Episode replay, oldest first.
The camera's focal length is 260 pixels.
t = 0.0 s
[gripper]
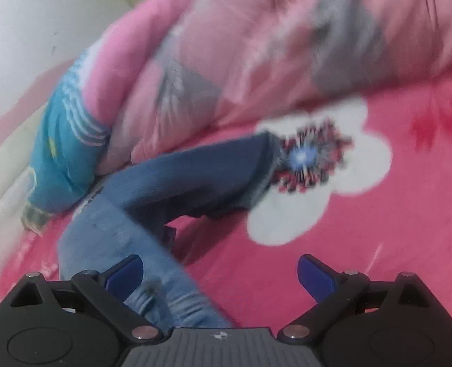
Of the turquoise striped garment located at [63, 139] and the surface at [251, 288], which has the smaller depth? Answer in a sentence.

That's the surface at [251, 288].

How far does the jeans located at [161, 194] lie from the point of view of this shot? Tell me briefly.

Estimated at 224 mm.

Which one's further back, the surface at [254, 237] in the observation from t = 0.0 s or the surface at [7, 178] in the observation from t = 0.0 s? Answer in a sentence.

The surface at [7, 178] in the observation from t = 0.0 s lies farther out.

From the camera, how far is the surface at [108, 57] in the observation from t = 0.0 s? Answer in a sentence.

It's roughly 494 mm from the lens.

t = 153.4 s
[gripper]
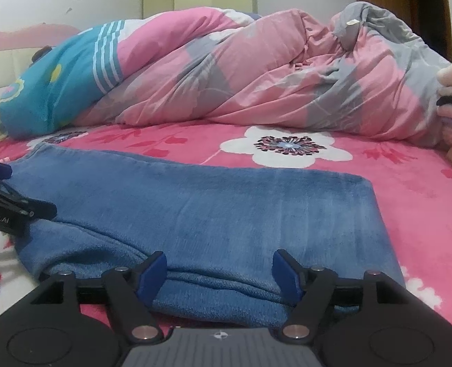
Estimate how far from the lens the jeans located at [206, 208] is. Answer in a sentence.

It's 217 mm away.

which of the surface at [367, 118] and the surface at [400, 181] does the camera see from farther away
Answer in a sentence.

That would be the surface at [367, 118].

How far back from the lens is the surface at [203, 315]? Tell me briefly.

Somewhere near 112 mm.

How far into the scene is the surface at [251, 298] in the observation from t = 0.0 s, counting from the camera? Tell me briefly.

205 mm from the camera.

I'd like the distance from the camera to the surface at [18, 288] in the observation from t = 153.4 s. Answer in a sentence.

Its depth is about 130 mm.

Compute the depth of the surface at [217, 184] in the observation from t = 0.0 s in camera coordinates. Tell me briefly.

Looks like 280 mm.

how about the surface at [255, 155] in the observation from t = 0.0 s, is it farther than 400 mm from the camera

No.

